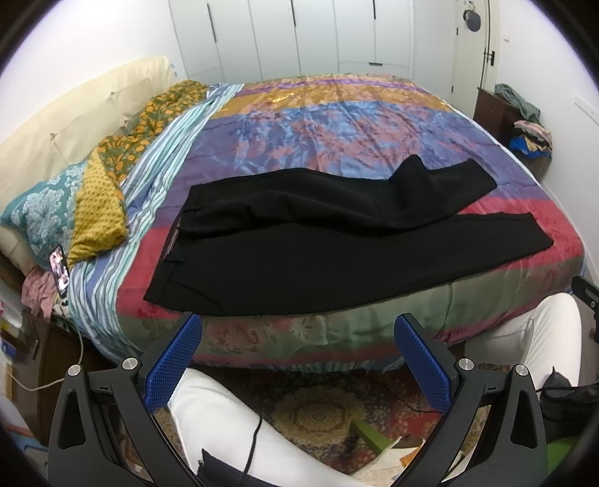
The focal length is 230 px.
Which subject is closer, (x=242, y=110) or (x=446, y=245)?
(x=446, y=245)

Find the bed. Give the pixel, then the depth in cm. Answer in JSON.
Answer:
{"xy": [337, 112], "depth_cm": 81.5}

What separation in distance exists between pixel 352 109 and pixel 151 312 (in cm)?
98.5

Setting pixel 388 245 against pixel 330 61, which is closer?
pixel 388 245

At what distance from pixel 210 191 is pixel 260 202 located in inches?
6.94

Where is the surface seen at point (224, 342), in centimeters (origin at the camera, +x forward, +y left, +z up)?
(36.3, 12.6, -16.4)

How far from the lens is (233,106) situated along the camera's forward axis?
1.016 m

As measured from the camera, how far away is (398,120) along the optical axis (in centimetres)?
73.6

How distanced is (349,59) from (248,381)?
269.1cm

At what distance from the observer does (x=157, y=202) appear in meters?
0.585

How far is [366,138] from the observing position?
0.661 meters

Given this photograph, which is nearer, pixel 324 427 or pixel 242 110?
pixel 324 427

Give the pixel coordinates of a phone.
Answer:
[60, 266]

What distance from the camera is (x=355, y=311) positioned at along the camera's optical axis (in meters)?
0.330

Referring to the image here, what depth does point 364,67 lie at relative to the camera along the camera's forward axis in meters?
1.786

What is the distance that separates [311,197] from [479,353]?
0.599 m

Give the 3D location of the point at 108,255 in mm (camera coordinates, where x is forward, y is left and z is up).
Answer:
(470, 511, -19)

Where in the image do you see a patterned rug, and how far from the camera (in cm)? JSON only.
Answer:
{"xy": [318, 416], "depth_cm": 59.9}

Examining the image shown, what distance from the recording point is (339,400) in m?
0.624

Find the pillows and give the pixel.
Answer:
[49,210]

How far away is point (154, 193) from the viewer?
62.2 cm
